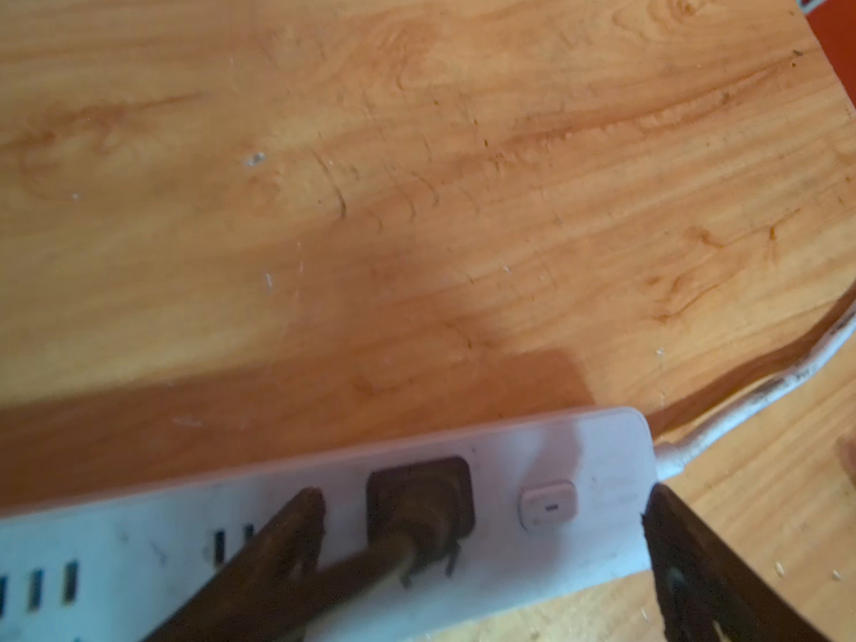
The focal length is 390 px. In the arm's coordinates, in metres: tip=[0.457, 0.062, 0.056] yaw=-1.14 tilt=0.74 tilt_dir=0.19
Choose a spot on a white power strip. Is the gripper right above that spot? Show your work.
White power strip: pixel (85, 571)
Spot straight below the gripper: (476, 492)
Gap right in the picture: about -0.090 m
Gap up in the picture: about -0.011 m
Picture right, in the arm's axes = (cos(yaw), sin(yaw)) = (cos(-1.14), sin(-1.14)) = (0.418, -0.909)
Picture up, in the arm's axes = (-sin(yaw), cos(yaw)) = (0.909, 0.418)
Move = gap right * picture right + gap up * picture up = -0.090 * (0.418, -0.909) + (-0.011) * (0.909, 0.418) = (-0.048, 0.077) m
Target = tip + move = (0.457, 0.062) + (-0.048, 0.077) = (0.409, 0.139) m
Length of the move = sqrt((-0.048)^2 + 0.077^2) = 0.091 m
Lined up (within 0.02 m)? 0.091 >= 0.02, so no
